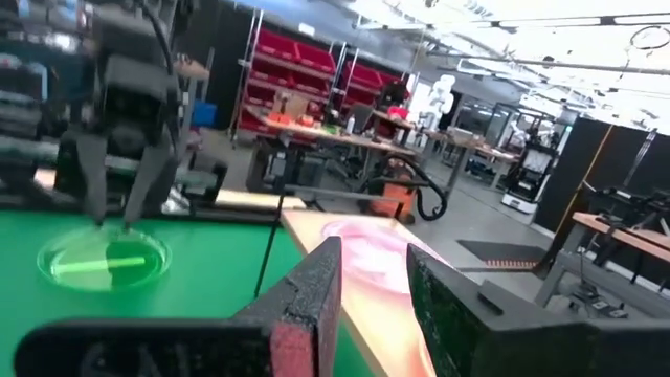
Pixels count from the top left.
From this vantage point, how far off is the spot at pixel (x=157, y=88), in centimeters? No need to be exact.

around 28 cm

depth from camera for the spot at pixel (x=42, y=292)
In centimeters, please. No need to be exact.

around 38 cm

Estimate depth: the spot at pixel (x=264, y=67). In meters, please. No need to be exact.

around 3.59 m

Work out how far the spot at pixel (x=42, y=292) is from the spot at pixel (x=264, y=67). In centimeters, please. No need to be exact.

around 354 cm

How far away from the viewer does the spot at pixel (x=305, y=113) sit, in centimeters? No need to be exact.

around 317 cm

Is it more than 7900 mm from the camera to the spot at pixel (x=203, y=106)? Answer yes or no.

no

